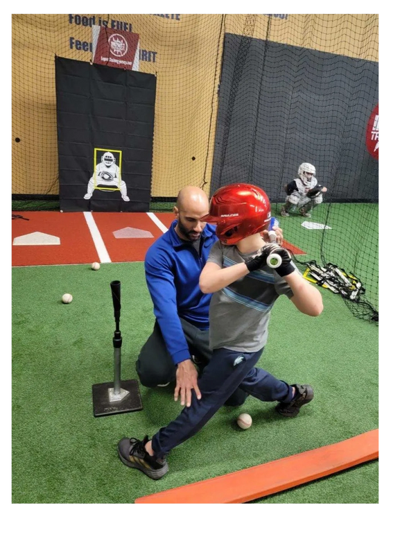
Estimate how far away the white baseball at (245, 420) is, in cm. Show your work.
Edge pixels: (244, 413), (244, 430)
True size ≈ 10.8 cm
Size in the image = 430 − 413 = 17 px
Focal length ≈ 380 px
Depth = focal length × true size ÷ size in the image = 380 × 10.8 ÷ 17 = 241.4 cm
